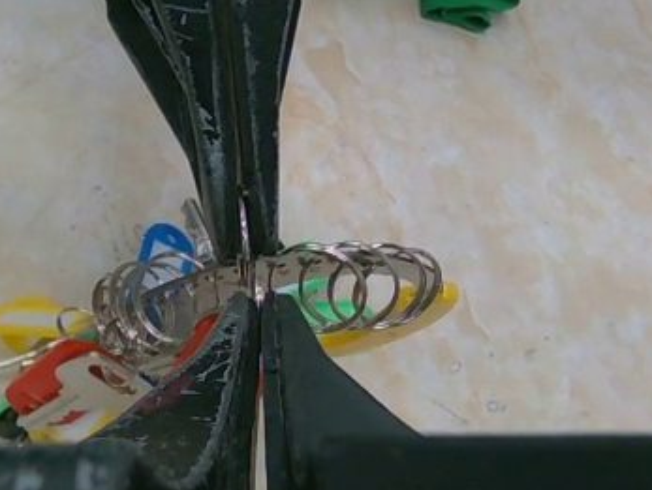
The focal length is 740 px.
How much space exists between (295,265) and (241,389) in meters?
0.069

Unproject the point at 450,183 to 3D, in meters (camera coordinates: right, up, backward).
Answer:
(0.065, 0.033, -0.391)

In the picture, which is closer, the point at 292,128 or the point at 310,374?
the point at 310,374

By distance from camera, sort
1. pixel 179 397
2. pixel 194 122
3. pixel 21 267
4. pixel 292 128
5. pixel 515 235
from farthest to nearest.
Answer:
pixel 515 235
pixel 292 128
pixel 21 267
pixel 194 122
pixel 179 397

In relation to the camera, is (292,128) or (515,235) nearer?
(292,128)

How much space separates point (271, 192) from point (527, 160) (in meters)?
0.303

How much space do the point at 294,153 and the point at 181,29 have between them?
8.49 inches

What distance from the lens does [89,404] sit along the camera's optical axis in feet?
0.707

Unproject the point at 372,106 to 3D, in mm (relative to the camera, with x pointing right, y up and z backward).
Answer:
(25, 74, -391)

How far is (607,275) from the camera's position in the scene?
41.6 cm

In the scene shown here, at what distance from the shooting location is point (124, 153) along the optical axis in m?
0.312

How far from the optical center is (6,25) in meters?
0.312

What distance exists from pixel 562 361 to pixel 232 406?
0.312 metres

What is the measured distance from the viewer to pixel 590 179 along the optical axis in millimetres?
446

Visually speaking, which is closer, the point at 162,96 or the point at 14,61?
the point at 162,96

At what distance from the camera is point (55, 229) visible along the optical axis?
0.927ft

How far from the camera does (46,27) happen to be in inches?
12.63

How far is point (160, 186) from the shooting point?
1.024 feet

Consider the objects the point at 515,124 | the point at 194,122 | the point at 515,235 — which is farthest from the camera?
the point at 515,124

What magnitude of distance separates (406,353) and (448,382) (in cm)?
2.3

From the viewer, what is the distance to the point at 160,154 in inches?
12.57

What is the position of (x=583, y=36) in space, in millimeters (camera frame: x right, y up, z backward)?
(178, 145, -513)

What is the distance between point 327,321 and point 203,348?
0.212ft
